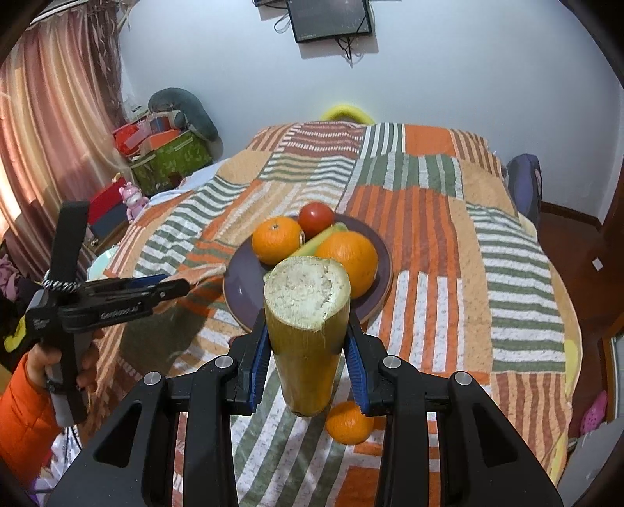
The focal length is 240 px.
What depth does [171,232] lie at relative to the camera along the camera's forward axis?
14.88 inches

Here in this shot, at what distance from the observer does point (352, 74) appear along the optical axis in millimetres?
978

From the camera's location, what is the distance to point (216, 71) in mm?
1119

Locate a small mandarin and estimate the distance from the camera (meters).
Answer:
(348, 422), 0.144 meters

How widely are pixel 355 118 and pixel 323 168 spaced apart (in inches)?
36.32

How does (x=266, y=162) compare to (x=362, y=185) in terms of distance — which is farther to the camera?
(x=266, y=162)

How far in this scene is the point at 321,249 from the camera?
224 millimetres

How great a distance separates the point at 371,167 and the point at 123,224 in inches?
42.18

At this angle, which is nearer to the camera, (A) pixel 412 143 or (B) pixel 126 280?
(B) pixel 126 280

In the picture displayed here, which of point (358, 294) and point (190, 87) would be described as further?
point (190, 87)

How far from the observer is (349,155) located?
1.597 ft

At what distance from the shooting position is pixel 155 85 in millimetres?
1230

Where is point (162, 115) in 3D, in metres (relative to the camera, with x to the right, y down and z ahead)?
(-0.964, -0.962, 1.201)

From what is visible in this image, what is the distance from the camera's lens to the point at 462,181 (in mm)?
356

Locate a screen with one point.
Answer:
(330, 17)

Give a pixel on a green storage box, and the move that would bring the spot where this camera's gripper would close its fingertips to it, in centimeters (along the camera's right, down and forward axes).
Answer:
(171,162), offset (-85.4, -65.1, 115.1)

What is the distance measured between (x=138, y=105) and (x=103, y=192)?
1215 mm

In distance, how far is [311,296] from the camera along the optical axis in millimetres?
85

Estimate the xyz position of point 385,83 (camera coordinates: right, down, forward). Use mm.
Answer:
(419, -911, 960)

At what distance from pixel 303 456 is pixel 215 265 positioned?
23.2cm

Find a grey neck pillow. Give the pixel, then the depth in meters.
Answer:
(183,109), 1.223 meters
